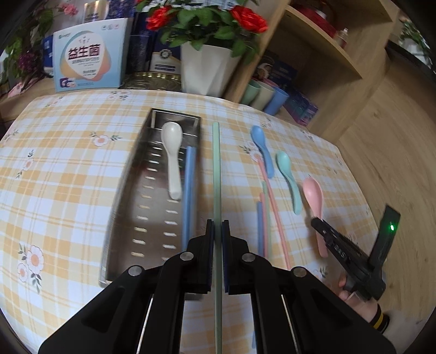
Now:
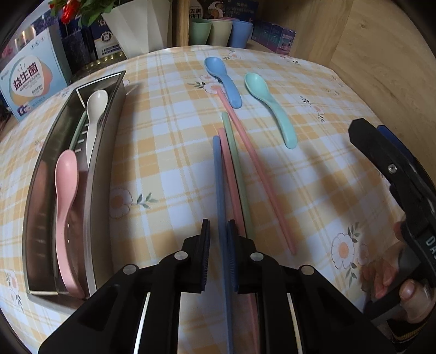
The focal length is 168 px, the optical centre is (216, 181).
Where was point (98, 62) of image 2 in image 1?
[150, 75]
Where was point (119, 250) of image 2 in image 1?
hidden
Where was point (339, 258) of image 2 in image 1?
hidden
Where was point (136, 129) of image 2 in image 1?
[205, 173]
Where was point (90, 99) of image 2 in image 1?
[166, 128]
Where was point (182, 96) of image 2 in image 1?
[236, 156]
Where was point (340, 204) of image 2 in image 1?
[318, 253]
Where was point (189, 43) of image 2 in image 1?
[239, 102]
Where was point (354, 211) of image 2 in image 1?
[326, 259]
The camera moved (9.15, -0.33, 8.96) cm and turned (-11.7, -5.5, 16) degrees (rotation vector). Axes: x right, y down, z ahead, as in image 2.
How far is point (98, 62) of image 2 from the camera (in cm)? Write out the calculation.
In image 1: (150, 75)
Lens distortion: too large to triangulate
Depth ≈ 35.8 cm
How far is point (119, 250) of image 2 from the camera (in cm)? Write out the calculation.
In image 1: hidden, so can't triangulate
Depth ≈ 11.3 cm
